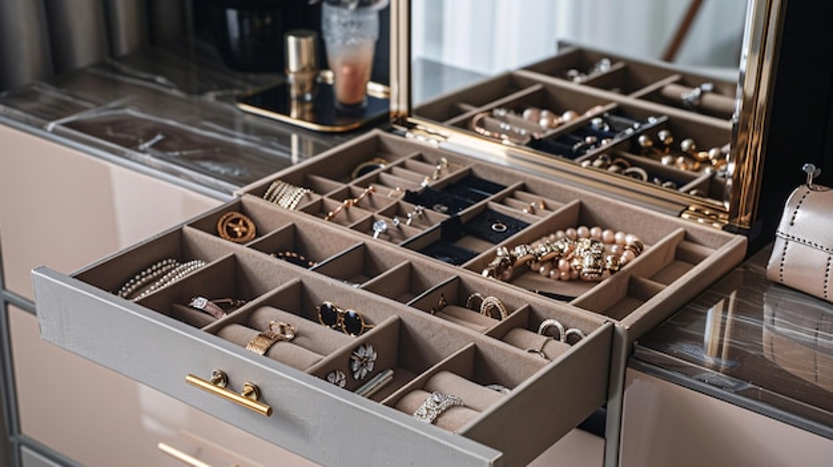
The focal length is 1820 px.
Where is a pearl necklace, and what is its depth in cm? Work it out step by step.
Pixel: (570, 254)
Endpoints: (483, 269), (643, 246)
Size in pixels = √((643 − 483)² + (269 − 246)²) = 162 px
True size ≈ 14.0 cm
Distance = focal length × true size ÷ size in pixels = 1820 × 14.0 ÷ 162 = 157.3 cm
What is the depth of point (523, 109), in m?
1.799
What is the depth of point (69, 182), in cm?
185.8
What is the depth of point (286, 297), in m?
1.500
